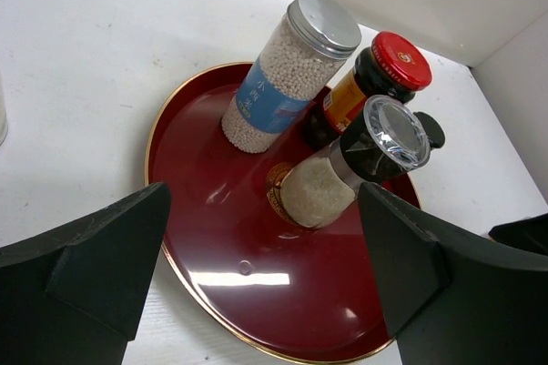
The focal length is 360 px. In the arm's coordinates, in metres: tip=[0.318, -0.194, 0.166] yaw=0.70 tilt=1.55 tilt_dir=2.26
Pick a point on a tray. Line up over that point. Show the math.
Tray: pixel (291, 288)
Going straight down, the gripper lands at: (175, 279)
Error right in the picture ≈ 0.104 m
Error up in the picture ≈ 0.015 m (measured in the arm's xy plane; from this camera angle, the point appears below the landing spot)
Picture right, in the arm's axes = (cos(yaw), sin(yaw)) = (cos(0.70), sin(0.70)) = (0.765, 0.644)
Picture up, in the arm's axes = (-sin(yaw), cos(yaw)) = (-0.644, 0.765)
Move = error right · picture right + error up · picture up = 0.104 · (0.765, 0.644) + 0.015 · (-0.644, 0.765) = (0.070, 0.078) m
Target = tip + move = (0.318, -0.194) + (0.070, 0.078) = (0.388, -0.116) m
Distance to move = √(0.070² + 0.078²) = 0.105 m
Lined up to begin with (within 0.02 m)? 0.105 ≥ 0.02, so no
